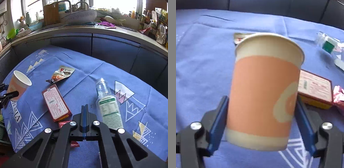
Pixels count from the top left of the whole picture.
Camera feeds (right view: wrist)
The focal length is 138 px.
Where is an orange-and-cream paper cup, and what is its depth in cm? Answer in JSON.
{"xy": [267, 91], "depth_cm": 8.9}
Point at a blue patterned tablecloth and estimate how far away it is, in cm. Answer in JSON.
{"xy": [192, 82], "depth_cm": 21.4}
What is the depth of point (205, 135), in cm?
6.8
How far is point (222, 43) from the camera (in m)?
0.296
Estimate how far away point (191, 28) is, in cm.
30.4
